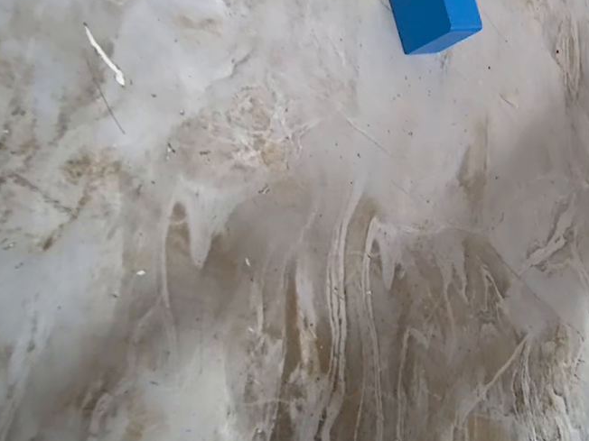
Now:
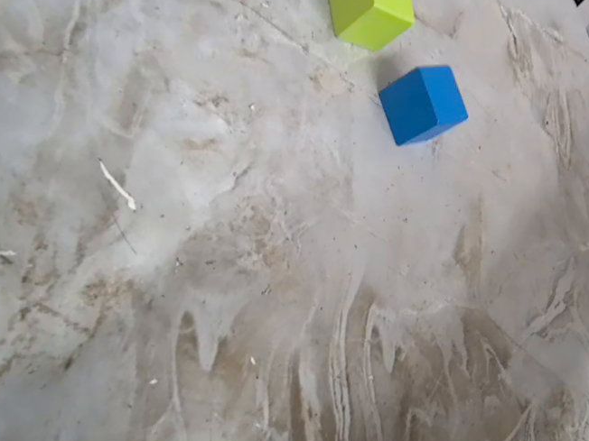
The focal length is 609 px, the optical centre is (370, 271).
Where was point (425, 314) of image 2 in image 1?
[426, 233]
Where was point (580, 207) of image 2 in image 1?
[585, 143]
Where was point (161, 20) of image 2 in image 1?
out of view
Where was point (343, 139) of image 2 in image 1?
[349, 39]
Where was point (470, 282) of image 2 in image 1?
[472, 206]
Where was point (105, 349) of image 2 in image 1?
[88, 232]
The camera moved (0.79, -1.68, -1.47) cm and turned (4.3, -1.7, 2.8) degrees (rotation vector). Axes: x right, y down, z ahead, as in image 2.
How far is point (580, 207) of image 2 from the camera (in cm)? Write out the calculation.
In image 1: (585, 143)
Lens distortion: small, but non-square pixels can throw off triangulation
Depth by eye ≈ 46.2 cm
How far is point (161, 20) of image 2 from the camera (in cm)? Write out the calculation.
In image 1: out of view, so can't triangulate
Depth by eye ≈ 24.2 cm
